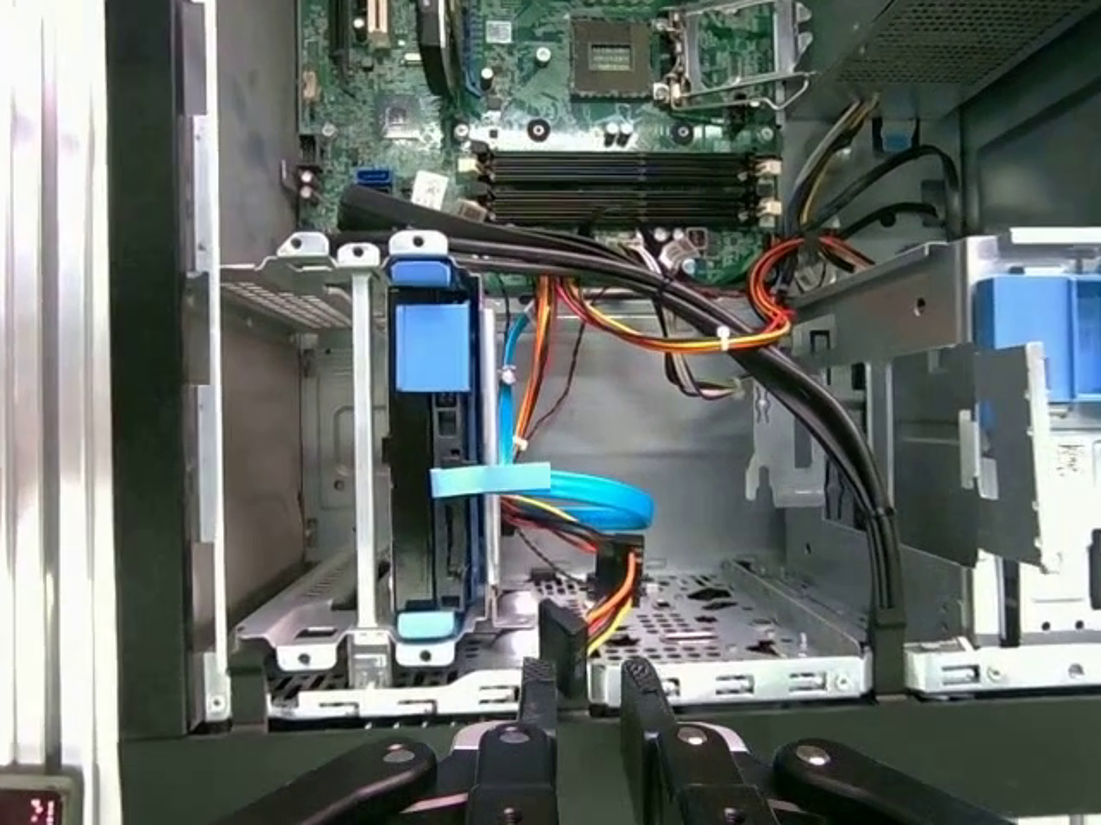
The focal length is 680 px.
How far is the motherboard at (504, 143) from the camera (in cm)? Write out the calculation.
Actual size ≈ 24.4 cm
Edges: (300, 143), (778, 143)
Apparent size = 778 − 300 = 478 px
Distance from the camera = focal length × actual size ÷ apparent size = 680 × 24.4 ÷ 478 = 34.7 cm
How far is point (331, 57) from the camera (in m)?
0.339
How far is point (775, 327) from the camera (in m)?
0.278
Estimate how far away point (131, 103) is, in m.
0.183
